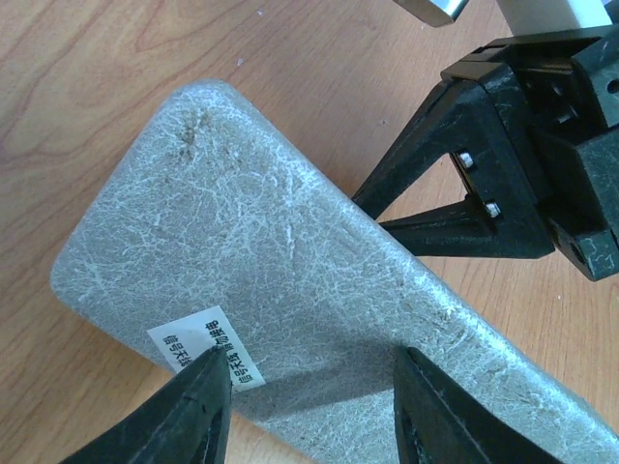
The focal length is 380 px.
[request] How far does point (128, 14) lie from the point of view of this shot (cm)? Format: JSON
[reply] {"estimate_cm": 15.2}
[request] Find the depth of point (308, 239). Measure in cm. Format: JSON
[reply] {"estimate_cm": 8.4}
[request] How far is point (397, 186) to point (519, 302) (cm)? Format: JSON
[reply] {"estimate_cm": 14.7}
